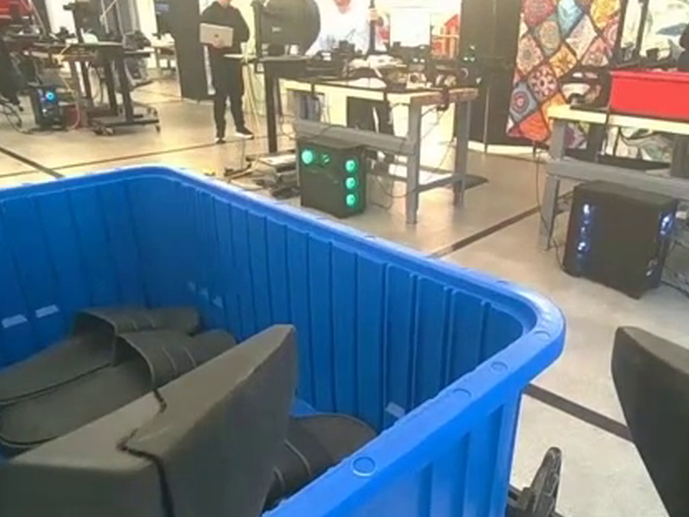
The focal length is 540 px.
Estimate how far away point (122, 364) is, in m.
0.538
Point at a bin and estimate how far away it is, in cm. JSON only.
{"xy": [663, 93], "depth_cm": 256.5}
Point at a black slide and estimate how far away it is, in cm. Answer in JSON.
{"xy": [158, 354], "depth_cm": 51.9}
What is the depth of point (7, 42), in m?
5.111
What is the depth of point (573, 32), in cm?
504.2
